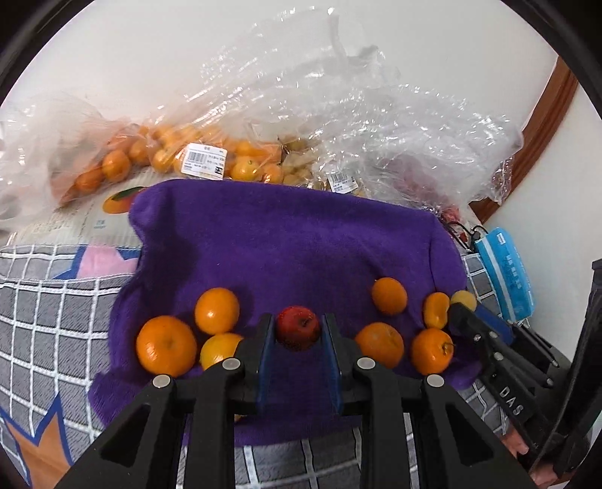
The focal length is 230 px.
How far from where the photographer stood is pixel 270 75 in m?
0.188

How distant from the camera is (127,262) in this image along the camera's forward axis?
0.540 ft

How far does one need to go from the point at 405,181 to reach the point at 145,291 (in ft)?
0.940

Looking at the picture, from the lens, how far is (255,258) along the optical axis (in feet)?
0.659

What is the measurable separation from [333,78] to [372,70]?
0.068 metres

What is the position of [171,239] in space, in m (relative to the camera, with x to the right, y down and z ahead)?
(-0.106, -0.018, 0.173)

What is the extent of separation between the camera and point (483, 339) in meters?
0.113

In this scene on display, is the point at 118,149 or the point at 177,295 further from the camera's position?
the point at 118,149

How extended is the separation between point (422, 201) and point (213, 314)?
0.945 feet

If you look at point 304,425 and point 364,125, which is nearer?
point 304,425

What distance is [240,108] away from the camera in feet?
0.687

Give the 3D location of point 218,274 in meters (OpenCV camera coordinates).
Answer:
(-0.065, 0.011, 0.183)

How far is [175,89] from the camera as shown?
186 mm

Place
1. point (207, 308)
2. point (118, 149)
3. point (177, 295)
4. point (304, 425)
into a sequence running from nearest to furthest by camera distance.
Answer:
1. point (304, 425)
2. point (207, 308)
3. point (177, 295)
4. point (118, 149)

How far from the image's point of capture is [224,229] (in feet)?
0.667

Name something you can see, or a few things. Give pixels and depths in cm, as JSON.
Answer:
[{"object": "purple towel", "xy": [286, 241], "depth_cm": 22.0}, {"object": "small red apple", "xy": [297, 327], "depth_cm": 10.9}]

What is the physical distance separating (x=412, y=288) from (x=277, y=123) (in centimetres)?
24.1

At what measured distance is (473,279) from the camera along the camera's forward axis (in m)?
0.275
